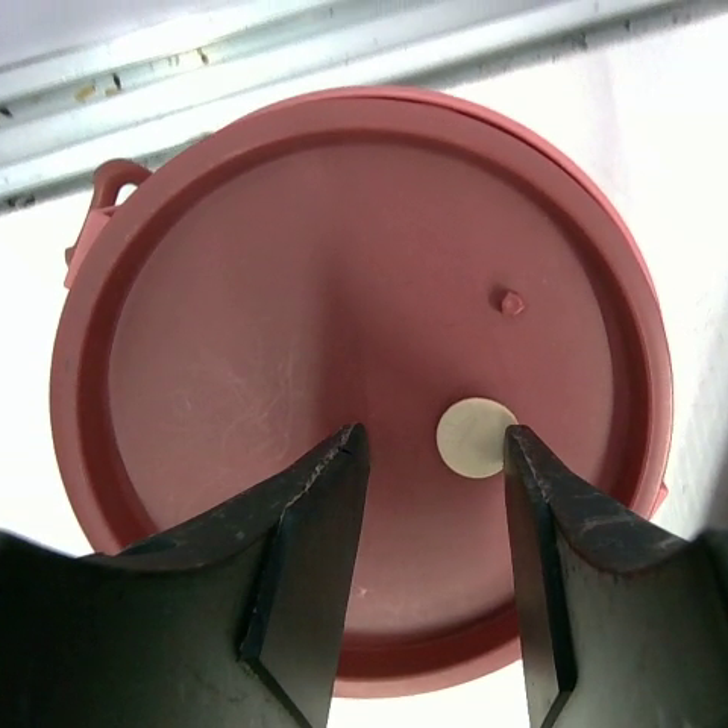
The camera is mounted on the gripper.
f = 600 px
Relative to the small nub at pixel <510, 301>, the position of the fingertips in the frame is lower.
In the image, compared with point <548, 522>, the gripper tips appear higher.
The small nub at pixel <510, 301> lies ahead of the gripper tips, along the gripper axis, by 2 centimeters.
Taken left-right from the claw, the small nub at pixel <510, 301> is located 2 centimeters to the right.
